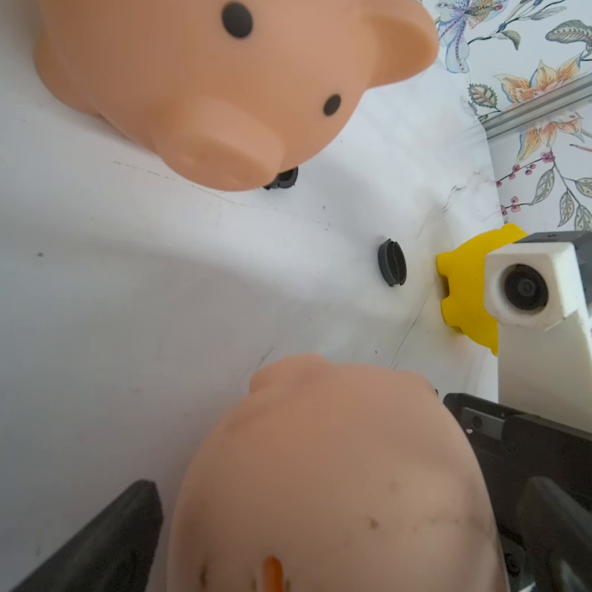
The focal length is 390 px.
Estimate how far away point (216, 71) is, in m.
0.097
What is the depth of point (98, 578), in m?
0.072
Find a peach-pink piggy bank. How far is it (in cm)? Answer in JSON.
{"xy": [227, 50], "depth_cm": 9.4}
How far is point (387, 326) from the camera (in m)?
0.289
